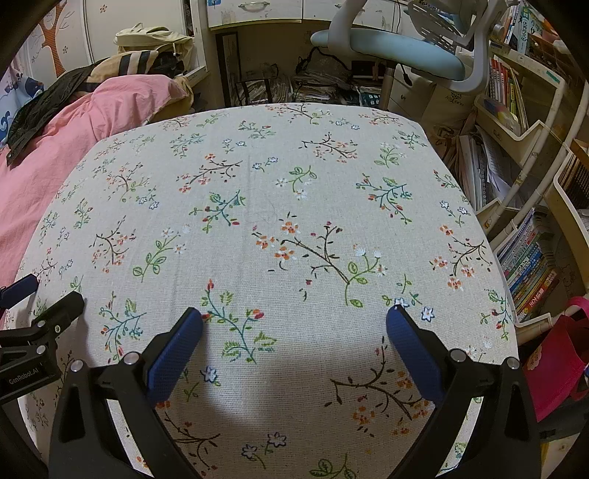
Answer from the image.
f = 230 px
Pixel <357, 61> — depth?
Approximately 42.5 inches.
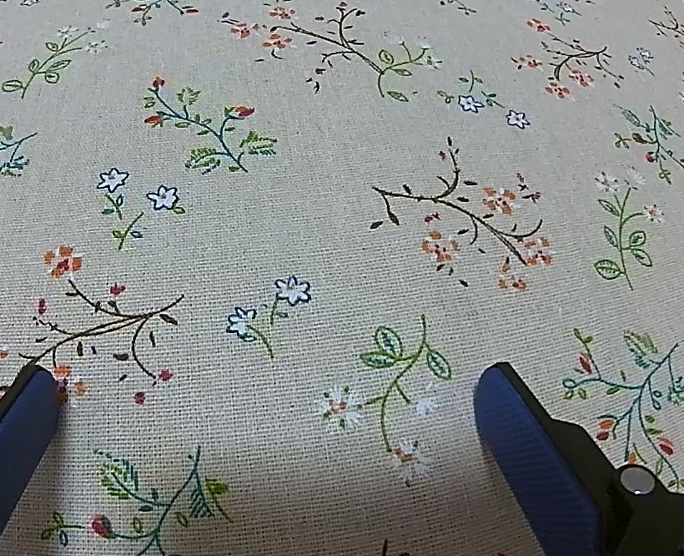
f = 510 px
Pixel <135, 204> — depth?
Approximately 5.4 inches.
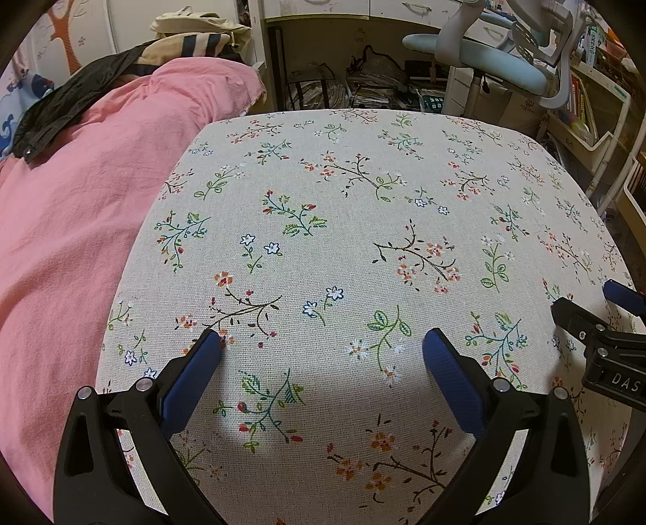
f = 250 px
Pixel <149, 159> — depth?
Approximately 7.9 inches.
